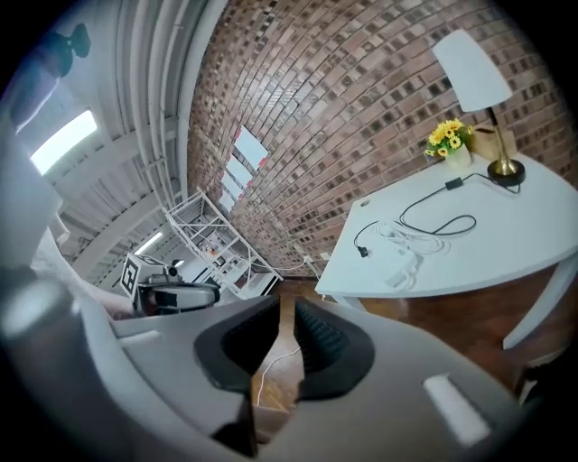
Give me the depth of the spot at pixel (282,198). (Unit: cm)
The spot at pixel (282,198) sits 110.8 cm from the camera.

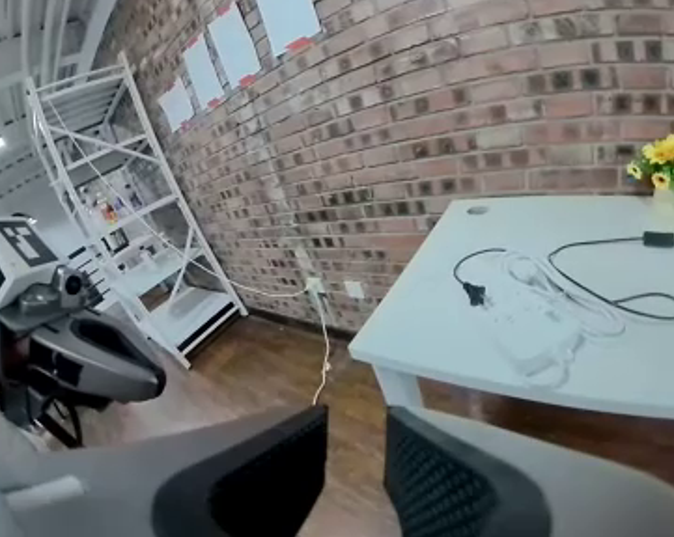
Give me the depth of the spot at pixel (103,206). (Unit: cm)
The spot at pixel (103,206) sits 142.6 cm from the camera.

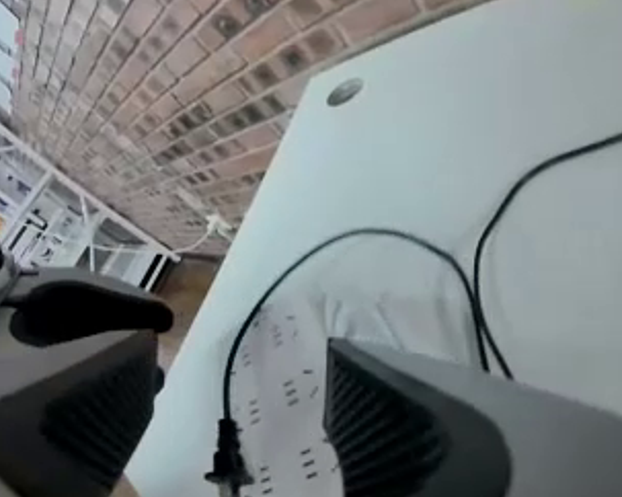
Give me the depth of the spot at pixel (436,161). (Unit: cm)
The spot at pixel (436,161) sits 25.6 cm from the camera.

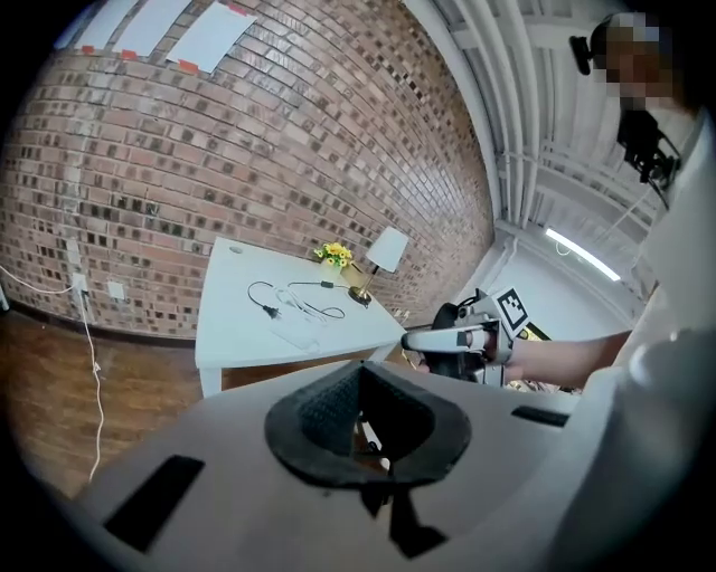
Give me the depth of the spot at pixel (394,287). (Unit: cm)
The spot at pixel (394,287) sits 166.7 cm from the camera.

